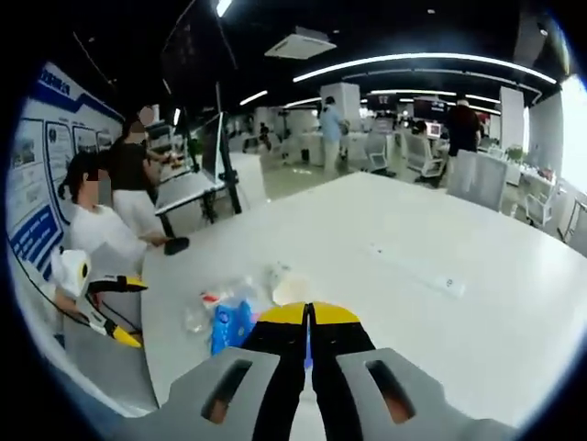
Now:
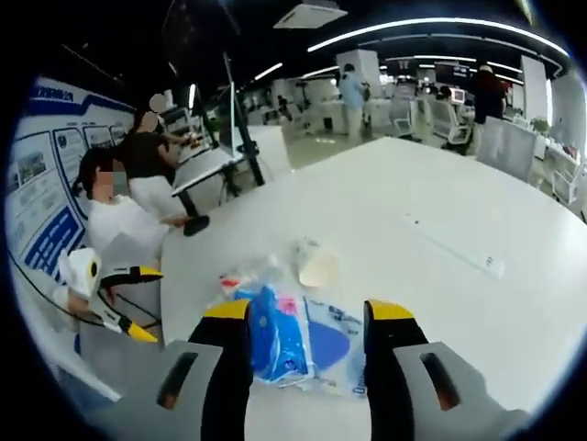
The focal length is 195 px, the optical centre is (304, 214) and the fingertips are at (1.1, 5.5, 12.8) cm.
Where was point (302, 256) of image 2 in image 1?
[274, 278]
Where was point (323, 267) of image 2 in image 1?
[294, 289]
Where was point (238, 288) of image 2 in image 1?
[219, 303]
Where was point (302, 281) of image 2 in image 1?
[274, 299]
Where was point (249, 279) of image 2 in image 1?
[226, 296]
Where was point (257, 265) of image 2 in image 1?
[234, 284]
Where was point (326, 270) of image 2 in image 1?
[297, 291]
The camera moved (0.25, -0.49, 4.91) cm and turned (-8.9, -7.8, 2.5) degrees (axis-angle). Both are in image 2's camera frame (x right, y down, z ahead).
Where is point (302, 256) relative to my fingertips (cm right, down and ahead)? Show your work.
In image 1: (274, 278)
Lens distortion: too large to triangulate
Depth ≈ 31.3 cm
Right of the camera = (x - centre x) * depth / focal length = (302 - 304) * 31.3 / 195 = -0.3 cm
Down from the camera = (y - centre y) * depth / focal length = (256 - 214) * 31.3 / 195 = 6.7 cm
From the fingertips = (right, down, depth) - fingertips = (-0.3, 6.7, 31.3) - (1.1, 5.5, 12.8) = (-1.4, 1.2, 18.5) cm
If I closed now, would that point be between the fingertips? no
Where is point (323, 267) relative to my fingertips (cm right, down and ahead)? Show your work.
In image 1: (294, 289)
Lens distortion: too large to triangulate
Depth ≈ 31.1 cm
Right of the camera ≈ 3.1 cm
Down from the camera ≈ 8.7 cm
From the fingertips = (right, down, depth) - fingertips = (3.1, 8.7, 31.1) - (1.1, 5.5, 12.8) = (2.0, 3.2, 18.3) cm
If I closed now, would that point be between the fingertips? no
